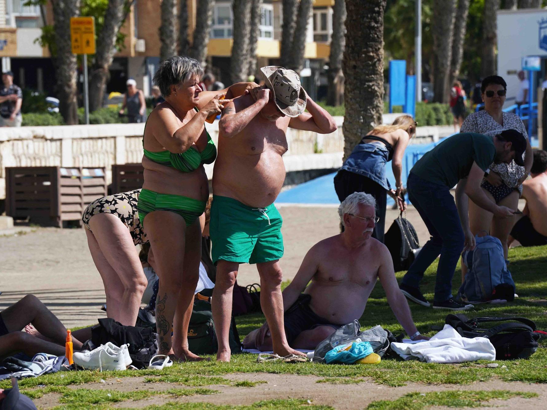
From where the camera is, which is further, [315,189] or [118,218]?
[315,189]

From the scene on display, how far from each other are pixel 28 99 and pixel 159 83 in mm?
34948

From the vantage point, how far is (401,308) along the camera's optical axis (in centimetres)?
1112

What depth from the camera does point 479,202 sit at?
46.6 feet

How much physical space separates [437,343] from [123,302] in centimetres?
208

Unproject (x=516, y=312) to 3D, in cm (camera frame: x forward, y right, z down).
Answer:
(1341, 182, 80)

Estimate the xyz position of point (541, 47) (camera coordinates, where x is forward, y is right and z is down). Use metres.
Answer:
(43.95, 6.58, -3.86)

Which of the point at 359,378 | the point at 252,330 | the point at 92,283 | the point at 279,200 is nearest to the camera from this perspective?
the point at 359,378

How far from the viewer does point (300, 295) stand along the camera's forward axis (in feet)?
38.5

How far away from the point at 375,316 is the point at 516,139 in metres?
1.97

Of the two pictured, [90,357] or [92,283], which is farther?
[92,283]

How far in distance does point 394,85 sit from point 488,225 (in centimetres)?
3034

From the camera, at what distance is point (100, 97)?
49.3 meters

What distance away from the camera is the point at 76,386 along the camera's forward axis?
9197 millimetres

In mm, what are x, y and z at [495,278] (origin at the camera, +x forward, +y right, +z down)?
(14253, 1766, 588)

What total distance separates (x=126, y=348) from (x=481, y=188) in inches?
193

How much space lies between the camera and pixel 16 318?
11280 mm

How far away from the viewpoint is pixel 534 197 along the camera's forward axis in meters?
18.8

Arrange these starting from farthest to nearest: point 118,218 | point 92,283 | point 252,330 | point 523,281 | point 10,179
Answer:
point 10,179 → point 92,283 → point 523,281 → point 252,330 → point 118,218

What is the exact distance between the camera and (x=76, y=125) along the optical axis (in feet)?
118

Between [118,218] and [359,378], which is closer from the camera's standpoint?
[359,378]

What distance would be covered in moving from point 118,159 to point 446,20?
3380 centimetres

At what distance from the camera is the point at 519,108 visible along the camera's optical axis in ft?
135
